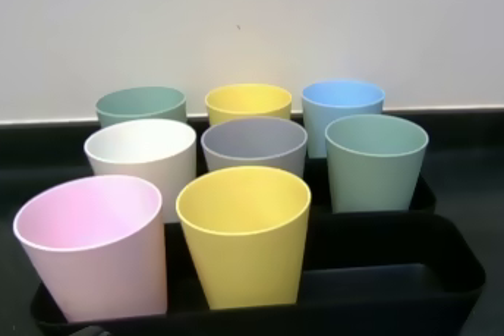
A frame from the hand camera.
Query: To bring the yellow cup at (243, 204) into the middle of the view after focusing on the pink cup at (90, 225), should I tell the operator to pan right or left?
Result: Right.
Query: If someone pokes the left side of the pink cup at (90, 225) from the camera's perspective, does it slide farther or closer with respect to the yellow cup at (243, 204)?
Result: Closer.
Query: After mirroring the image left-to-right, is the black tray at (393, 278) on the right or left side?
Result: Left.
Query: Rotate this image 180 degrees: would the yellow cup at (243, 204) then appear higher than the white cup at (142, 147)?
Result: Yes.
